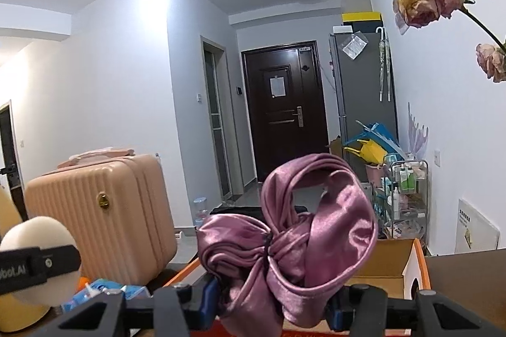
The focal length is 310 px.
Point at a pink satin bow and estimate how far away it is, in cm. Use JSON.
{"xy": [277, 270], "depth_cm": 10.6}
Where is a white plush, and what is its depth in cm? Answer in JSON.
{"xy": [43, 233], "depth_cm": 15.9}
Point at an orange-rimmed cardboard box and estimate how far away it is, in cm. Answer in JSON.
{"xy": [394, 268], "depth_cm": 45.3}
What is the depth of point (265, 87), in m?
4.464
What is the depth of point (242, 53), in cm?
437.2
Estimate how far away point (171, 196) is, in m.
2.830
